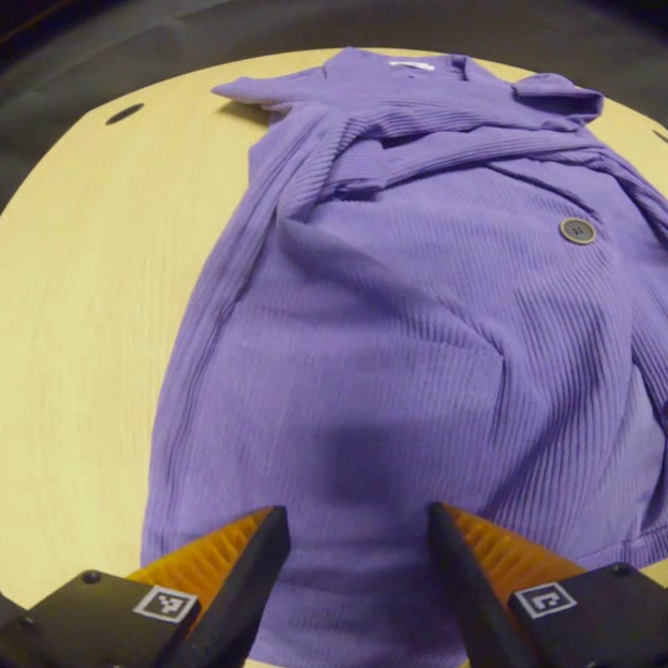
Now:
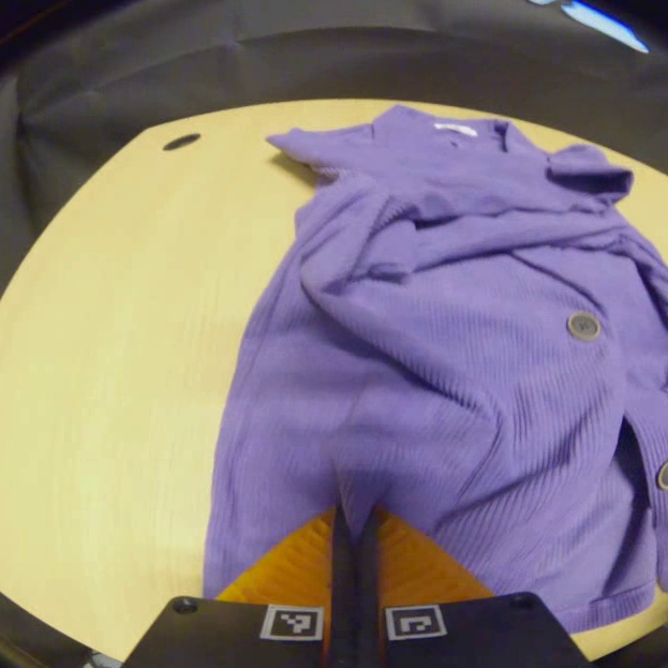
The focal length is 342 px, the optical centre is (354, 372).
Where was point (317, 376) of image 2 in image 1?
[296, 306]
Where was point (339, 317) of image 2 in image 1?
[310, 248]
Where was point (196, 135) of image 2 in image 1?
[139, 105]
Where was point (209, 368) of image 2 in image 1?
[176, 319]
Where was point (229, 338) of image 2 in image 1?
[194, 284]
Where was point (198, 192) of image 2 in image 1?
[147, 153]
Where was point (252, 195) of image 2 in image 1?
[202, 144]
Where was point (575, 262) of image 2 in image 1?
[557, 172]
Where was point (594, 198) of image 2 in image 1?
[566, 118]
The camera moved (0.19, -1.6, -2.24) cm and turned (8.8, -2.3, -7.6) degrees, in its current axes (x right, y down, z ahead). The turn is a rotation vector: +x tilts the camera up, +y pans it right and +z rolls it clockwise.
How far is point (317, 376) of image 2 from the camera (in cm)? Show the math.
In image 1: (296, 306)
Lens distortion: too large to triangulate
Depth ≈ 17.7 cm
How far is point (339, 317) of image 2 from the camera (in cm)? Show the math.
In image 1: (310, 248)
Lens distortion: too large to triangulate
Depth ≈ 17.8 cm
